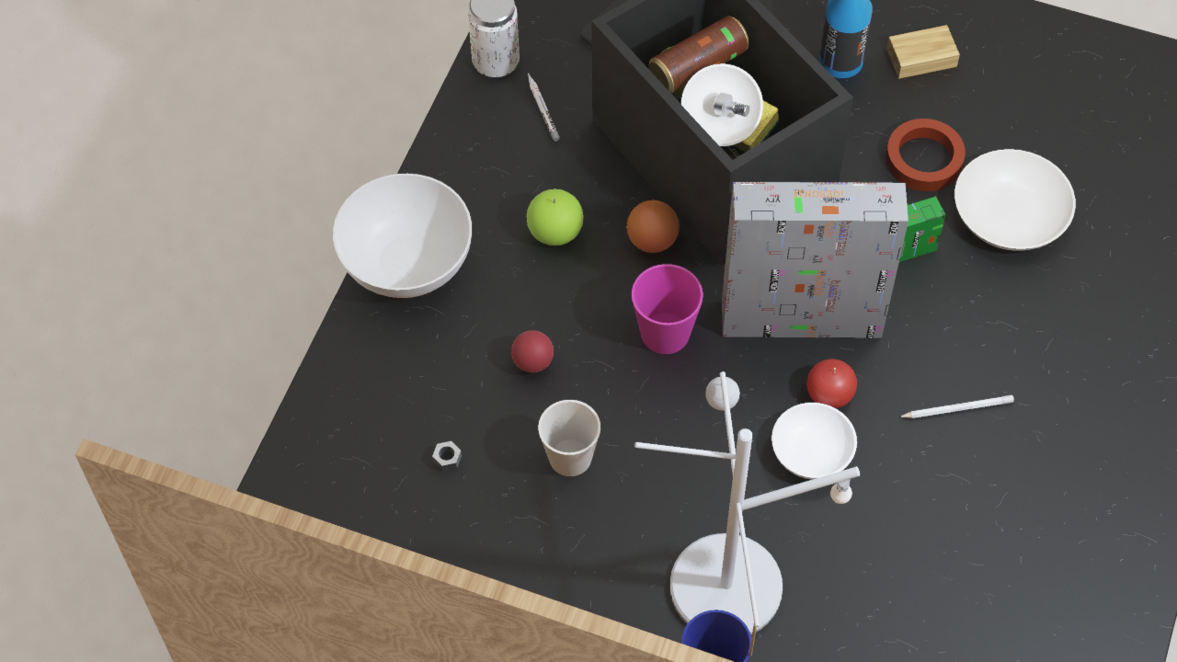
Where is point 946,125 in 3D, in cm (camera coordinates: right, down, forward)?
(50.0, -28.7, 292.6)

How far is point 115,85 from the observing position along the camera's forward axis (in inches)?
154.00

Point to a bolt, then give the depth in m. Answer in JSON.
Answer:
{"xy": [729, 106], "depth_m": 2.755}

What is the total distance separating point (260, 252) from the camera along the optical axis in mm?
3723

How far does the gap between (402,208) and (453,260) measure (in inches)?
4.33

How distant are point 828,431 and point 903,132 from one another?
0.478 m

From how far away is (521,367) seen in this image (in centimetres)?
272.8

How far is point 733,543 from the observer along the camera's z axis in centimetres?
246.9

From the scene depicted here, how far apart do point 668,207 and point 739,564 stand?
510 millimetres

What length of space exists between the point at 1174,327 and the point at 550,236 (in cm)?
83.9

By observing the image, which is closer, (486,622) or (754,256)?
(486,622)

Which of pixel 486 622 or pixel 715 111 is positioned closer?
pixel 486 622

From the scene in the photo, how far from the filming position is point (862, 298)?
2693 millimetres

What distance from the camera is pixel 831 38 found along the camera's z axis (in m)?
2.935

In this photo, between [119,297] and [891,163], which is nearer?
[891,163]

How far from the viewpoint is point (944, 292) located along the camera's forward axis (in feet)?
9.236

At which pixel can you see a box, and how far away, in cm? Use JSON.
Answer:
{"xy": [922, 228], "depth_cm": 278.3}

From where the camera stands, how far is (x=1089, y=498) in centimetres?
265.9

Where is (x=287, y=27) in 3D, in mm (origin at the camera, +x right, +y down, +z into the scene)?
(-571, -577, 3980)
